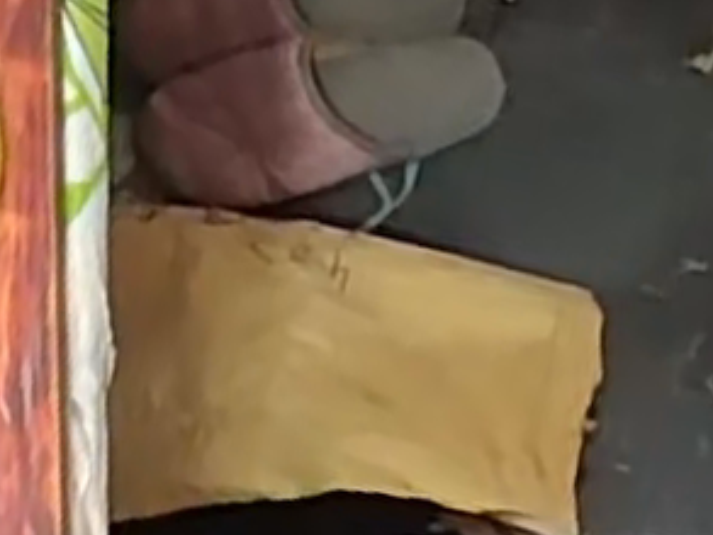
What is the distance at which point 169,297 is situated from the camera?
1039 millimetres

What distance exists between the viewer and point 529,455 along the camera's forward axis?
1075mm

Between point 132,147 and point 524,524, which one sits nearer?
point 524,524

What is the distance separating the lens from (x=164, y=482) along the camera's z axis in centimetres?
98.0

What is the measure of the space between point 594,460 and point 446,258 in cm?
18.0

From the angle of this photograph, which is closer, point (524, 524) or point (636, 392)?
point (524, 524)

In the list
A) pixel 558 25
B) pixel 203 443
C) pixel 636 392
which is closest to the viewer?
pixel 203 443

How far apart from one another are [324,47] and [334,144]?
8.5 cm

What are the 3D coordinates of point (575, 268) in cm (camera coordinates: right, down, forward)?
(16.3, 0.1, 123.0)

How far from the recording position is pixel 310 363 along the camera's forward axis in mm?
1026

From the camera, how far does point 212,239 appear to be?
110.3 centimetres

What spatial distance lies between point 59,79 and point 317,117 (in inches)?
29.85

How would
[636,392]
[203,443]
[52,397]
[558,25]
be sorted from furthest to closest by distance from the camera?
[558,25], [636,392], [203,443], [52,397]

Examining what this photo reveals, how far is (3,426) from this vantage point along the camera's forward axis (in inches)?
16.00

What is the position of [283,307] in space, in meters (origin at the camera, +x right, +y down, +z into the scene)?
(-0.048, 0.026, 1.058)

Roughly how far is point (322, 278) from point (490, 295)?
11.8 centimetres

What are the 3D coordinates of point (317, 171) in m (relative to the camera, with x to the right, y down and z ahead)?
(-0.030, -0.073, 1.226)

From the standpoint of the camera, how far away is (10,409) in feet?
1.340

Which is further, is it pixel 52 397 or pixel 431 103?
pixel 431 103

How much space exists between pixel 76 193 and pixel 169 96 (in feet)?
2.615

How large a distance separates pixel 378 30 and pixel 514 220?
0.601 ft

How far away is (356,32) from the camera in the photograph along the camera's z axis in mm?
1261

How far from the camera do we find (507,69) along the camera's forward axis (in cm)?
129.1
